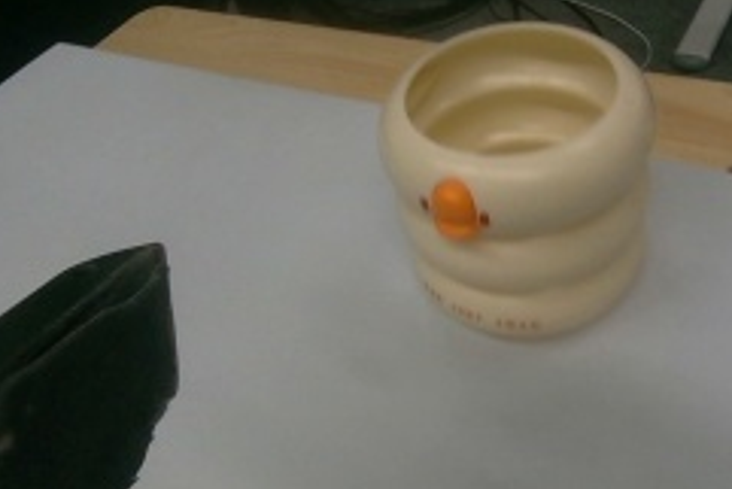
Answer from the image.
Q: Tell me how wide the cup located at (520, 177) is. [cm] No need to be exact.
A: 9 centimeters
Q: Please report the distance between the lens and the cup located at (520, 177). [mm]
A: 215 millimeters
